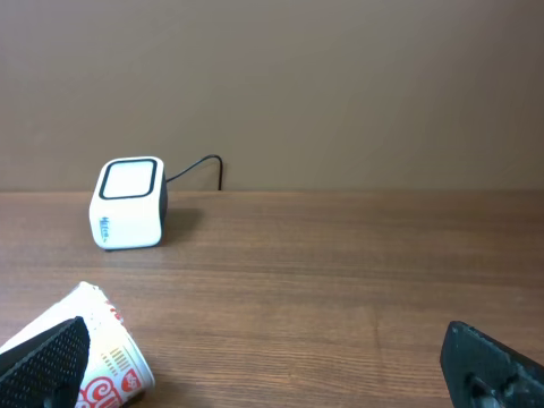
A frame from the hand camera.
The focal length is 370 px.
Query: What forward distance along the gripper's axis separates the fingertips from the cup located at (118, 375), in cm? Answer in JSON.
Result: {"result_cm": 9.9}
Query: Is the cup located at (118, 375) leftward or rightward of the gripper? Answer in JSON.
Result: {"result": "left"}
